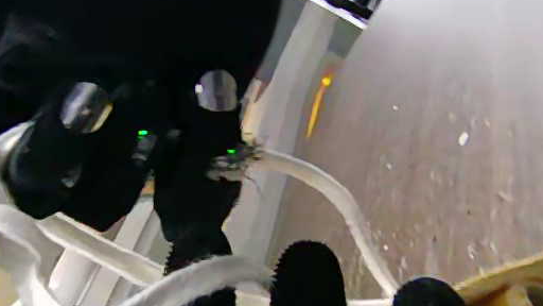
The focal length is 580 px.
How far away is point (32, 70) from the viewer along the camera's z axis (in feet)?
0.520

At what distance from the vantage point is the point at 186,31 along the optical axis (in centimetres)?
17.3

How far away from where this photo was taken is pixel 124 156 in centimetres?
17.5

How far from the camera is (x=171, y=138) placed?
7.14 inches

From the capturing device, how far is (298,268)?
0.122 m

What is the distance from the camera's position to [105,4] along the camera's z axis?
15.6cm

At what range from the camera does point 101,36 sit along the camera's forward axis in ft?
0.521

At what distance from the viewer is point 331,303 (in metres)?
0.119

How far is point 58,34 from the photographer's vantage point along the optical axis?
0.152 m
